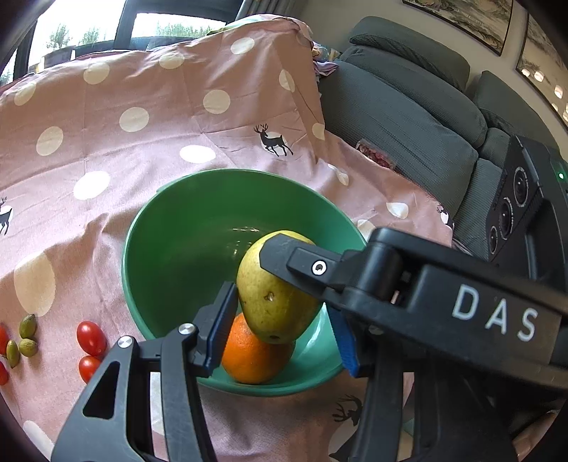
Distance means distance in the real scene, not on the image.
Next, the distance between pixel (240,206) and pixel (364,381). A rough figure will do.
approx. 22 centimeters
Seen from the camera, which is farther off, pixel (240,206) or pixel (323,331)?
pixel (240,206)
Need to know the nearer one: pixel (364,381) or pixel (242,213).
pixel (364,381)
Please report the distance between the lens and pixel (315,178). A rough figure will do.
approx. 45 centimeters
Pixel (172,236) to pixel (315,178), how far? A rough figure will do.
approx. 33 centimeters
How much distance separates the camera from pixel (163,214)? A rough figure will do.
approx. 17 centimeters
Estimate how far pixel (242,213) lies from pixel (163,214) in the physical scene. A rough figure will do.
approx. 9 centimeters
